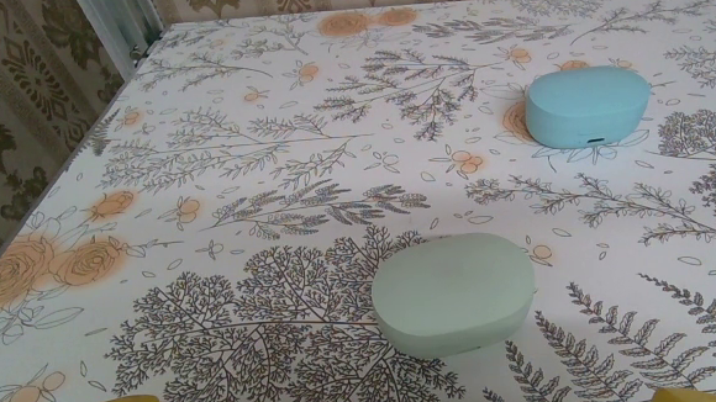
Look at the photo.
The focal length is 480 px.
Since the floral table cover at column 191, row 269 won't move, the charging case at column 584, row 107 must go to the left in the image to meet it.
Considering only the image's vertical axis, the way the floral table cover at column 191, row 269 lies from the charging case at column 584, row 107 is down.
